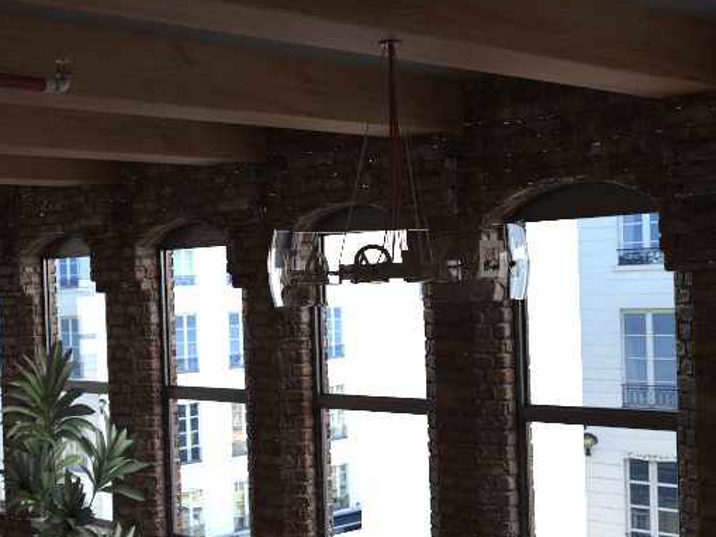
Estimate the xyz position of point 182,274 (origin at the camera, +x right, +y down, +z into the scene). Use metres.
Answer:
(-1.18, 0.04, 8.30)

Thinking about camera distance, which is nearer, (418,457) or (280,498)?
(418,457)

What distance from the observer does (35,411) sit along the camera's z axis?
7.68 m

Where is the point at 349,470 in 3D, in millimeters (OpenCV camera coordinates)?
(-51, 1174, 7225)

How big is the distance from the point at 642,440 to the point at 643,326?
21.0 inches

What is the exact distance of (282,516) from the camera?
7.37 m

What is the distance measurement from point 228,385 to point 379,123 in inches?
107

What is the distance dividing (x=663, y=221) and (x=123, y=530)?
15.1 feet

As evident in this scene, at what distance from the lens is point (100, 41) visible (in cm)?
475

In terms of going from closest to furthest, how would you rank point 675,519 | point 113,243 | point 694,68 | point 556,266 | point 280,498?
point 694,68
point 675,519
point 556,266
point 280,498
point 113,243

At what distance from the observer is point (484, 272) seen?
11.8 feet

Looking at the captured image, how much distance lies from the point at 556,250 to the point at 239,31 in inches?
118

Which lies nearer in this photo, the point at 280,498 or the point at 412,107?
the point at 412,107

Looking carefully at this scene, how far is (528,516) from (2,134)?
128 inches

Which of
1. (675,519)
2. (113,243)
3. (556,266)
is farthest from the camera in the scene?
(113,243)

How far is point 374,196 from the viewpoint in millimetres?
6777

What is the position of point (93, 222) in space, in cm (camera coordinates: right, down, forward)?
(-178, -31, 829)

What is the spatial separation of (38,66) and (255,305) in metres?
3.17

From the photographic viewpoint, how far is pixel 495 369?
250 inches

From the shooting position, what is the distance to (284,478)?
737 cm

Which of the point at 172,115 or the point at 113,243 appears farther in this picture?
the point at 113,243

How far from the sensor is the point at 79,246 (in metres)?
9.07

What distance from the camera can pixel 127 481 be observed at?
8.43 meters
